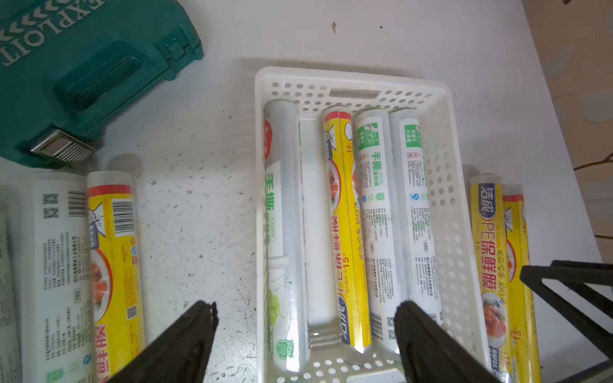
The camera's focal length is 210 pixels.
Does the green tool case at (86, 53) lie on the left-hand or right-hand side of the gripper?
From what I can see, left.

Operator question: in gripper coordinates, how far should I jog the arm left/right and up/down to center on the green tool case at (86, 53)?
Shift 9.4 in left and 4.2 in up.

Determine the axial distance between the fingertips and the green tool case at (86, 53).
8.2 in from the fingertips.

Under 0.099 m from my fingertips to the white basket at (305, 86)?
No.

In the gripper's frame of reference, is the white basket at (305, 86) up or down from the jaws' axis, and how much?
The gripper should go 3.0 in up.

